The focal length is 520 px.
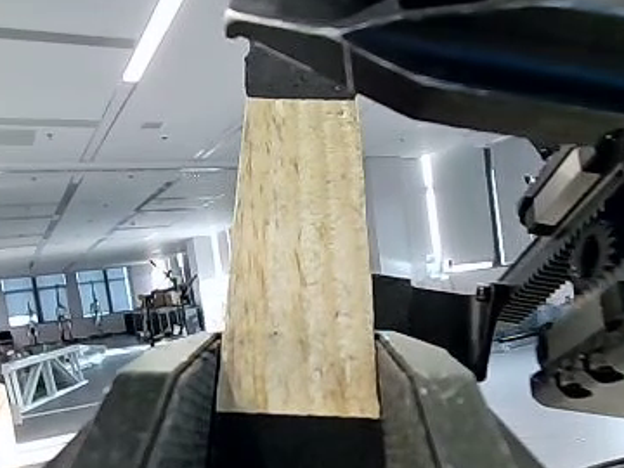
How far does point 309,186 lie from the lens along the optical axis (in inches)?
4.04

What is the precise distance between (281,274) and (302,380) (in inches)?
0.80

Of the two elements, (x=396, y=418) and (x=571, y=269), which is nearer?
(x=396, y=418)

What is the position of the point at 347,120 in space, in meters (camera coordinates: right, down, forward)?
(0.007, -0.021, 0.106)

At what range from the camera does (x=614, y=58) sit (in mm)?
87

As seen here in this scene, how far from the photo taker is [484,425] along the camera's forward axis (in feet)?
0.201

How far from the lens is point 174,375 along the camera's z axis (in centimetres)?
7.0

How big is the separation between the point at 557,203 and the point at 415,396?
9.0cm

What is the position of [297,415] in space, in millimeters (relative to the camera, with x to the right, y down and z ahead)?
(-2, 30, 82)

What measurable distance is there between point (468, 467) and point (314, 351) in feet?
0.128

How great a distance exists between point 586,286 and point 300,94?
0.242ft

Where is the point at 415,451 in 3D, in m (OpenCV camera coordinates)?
(0.013, 0.028, 0.064)

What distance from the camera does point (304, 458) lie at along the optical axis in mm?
79

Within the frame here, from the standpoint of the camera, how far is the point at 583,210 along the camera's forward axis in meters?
0.129

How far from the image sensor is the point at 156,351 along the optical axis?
0.271 feet

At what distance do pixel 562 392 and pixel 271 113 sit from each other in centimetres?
9.1

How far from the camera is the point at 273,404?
0.272ft

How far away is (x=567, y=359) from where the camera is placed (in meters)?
0.115

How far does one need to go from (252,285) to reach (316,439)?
0.030 metres
